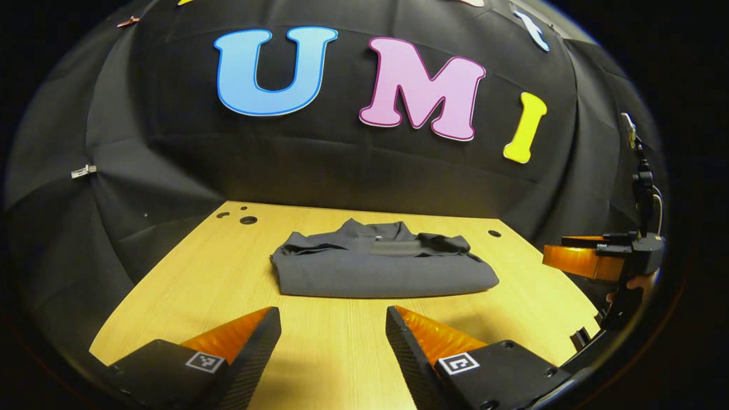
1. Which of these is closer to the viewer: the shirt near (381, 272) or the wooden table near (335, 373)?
The wooden table.
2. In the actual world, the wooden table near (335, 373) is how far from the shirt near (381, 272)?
24.7 centimetres.
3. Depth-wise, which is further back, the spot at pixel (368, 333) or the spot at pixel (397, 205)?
The spot at pixel (397, 205).
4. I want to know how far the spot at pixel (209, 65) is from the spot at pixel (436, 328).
73.8 centimetres.
